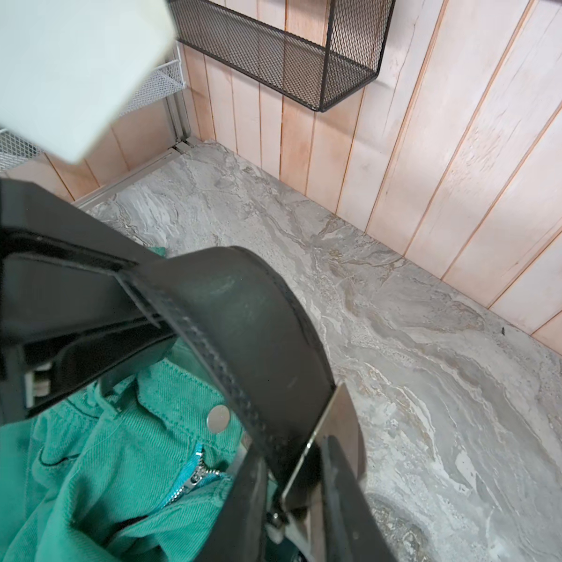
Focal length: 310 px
How far is the metal buckle @ (332, 438) displaced sideways from the gripper fingers, in cm? Answer in JSON. Use signs: + is right. Answer: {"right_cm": 0.9}
